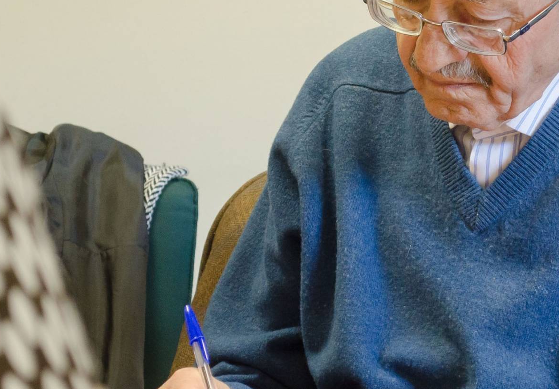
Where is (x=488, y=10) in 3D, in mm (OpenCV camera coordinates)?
(230, -203, 1001)

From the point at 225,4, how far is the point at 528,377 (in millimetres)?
1097

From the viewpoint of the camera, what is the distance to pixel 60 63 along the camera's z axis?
2027mm

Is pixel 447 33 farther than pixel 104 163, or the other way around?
pixel 104 163

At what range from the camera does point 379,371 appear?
1137 millimetres

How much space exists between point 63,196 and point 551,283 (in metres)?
0.86

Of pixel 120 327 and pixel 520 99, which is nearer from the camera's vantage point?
pixel 520 99

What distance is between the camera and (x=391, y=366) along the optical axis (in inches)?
45.1

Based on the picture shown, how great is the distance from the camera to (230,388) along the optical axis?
1172 millimetres

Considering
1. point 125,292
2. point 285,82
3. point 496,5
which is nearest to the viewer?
point 496,5

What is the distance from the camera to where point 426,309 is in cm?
113

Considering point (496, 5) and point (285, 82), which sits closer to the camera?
point (496, 5)

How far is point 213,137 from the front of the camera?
195cm

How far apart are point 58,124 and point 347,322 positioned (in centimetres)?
110

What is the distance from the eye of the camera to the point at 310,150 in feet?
4.02

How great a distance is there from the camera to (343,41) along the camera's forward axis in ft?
6.00

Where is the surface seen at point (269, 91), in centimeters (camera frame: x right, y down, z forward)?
(-2, -21, 190)

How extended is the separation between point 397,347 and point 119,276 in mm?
580

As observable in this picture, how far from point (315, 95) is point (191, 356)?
1.65 ft

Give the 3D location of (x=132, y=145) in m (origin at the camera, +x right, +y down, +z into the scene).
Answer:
(-0.32, -0.11, 2.02)

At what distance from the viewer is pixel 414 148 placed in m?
1.19

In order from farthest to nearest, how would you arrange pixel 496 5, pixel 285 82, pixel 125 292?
pixel 285 82 → pixel 125 292 → pixel 496 5

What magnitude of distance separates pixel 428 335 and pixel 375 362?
7 centimetres
